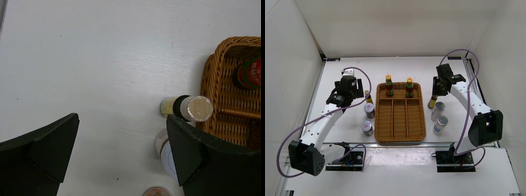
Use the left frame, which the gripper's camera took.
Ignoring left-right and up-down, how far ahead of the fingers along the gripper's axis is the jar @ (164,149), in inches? Approximately 0.3 in.
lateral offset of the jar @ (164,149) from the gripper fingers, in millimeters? 58 mm right.
